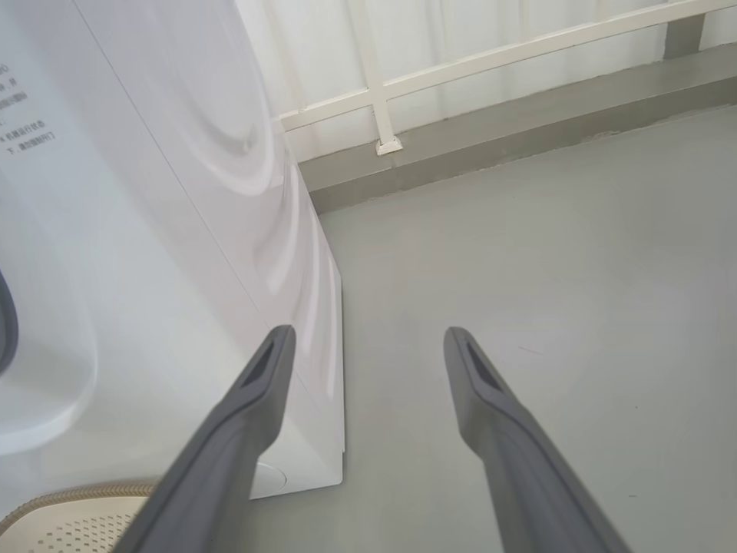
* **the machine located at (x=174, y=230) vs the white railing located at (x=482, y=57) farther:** The white railing.
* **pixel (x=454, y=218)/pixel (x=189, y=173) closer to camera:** Pixel (x=189, y=173).
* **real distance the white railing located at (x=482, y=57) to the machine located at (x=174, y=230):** 1076 mm.
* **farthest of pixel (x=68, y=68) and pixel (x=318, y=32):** Pixel (x=318, y=32).
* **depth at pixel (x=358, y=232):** 980 mm.
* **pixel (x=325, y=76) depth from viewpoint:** 1101 mm.
